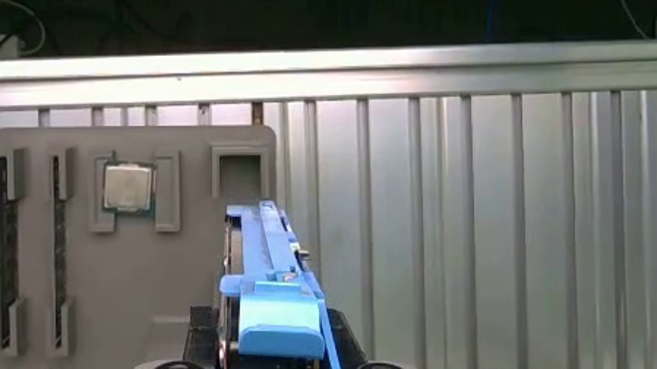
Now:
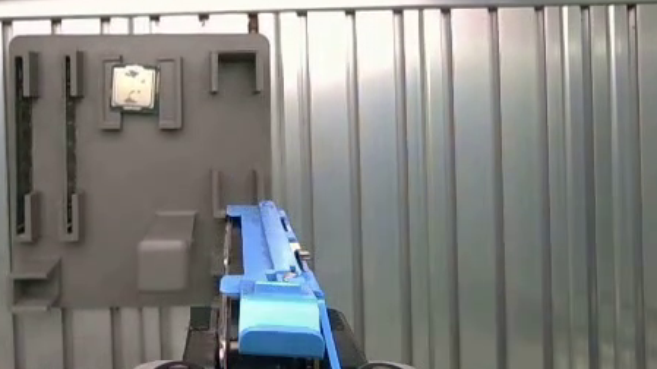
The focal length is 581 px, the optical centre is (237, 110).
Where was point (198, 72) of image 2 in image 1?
[197, 170]
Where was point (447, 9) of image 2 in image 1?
[467, 96]
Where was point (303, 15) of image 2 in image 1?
[312, 103]
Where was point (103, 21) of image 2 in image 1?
[94, 110]
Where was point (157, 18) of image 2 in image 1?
[153, 107]
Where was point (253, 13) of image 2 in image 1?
[258, 102]
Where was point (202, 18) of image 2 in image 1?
[202, 107]
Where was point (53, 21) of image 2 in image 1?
[40, 111]
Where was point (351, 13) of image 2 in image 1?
[364, 101]
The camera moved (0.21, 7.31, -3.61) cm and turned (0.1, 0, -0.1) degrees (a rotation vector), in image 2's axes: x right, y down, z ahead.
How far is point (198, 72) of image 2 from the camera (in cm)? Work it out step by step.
Same point in image 1: (197, 170)
Lens distortion: small
Corrected for the turn = (197, 170) rotated by (-0.1, 0, 0.1) degrees = (197, 171)
Parallax in y = 171 − 72 = 99 px
Pixels from centre = 171 − 110 = 61 px
Depth = (focal length × move down − pixels from centre × move ahead) / parallax = (581 × 7.31 − 61 × (-3.61)) / 99 = (4247.11 − (-220.21)) / 99 = 4467.32 / 99 = 45.1 cm
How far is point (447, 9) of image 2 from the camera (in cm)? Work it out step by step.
Same point in image 1: (467, 96)
Lens distortion: small
Corrected for the turn = (467, 96) rotated by (-0.1, 0, 0.1) degrees = (467, 97)
Parallax in y = 97 − 9 = 88 px
Pixels from centre = 97 − 110 = -13 px
Depth = (focal length × move down − pixels from centre × move ahead) / parallax = (581 × 7.31 − (-13) × (-3.61)) / 88 = (4247.11 − 46.93) / 88 = 4200.18 / 88 = 47.7 cm
